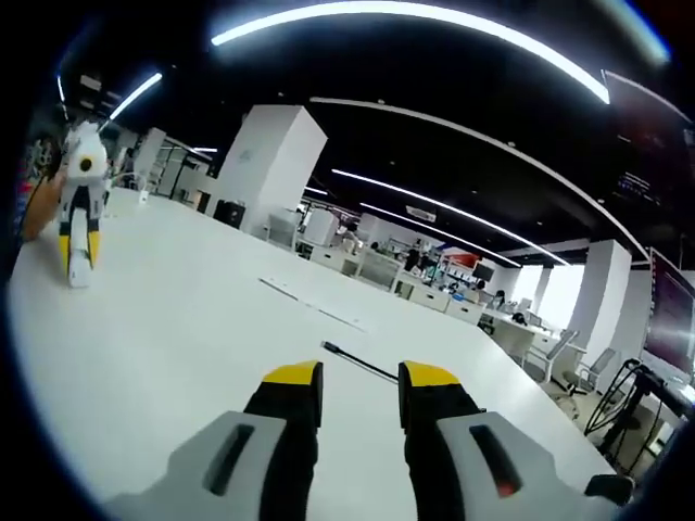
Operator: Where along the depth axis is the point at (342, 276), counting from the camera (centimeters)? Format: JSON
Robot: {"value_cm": 109.2}
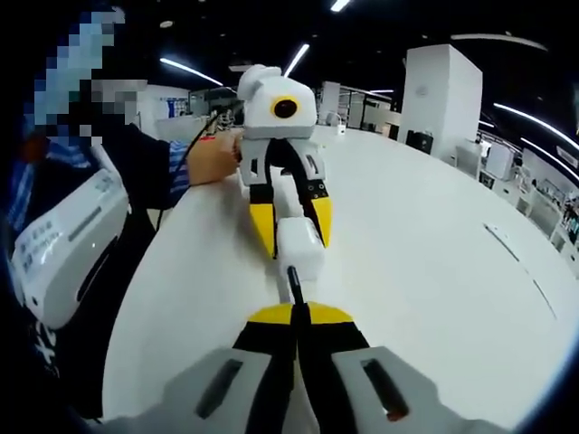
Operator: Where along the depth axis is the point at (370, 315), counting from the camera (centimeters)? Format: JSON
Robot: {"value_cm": 12.8}
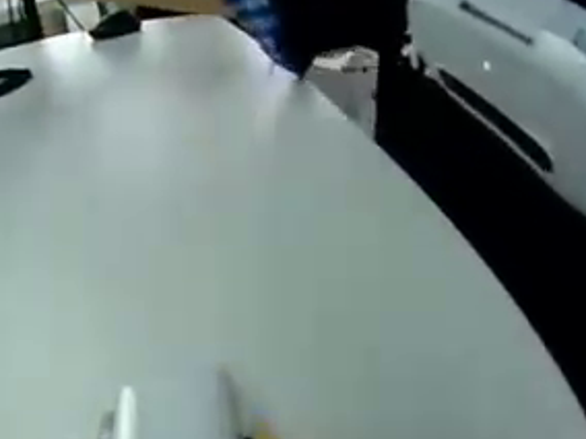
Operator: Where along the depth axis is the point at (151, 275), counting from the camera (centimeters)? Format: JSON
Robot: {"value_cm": 18.2}
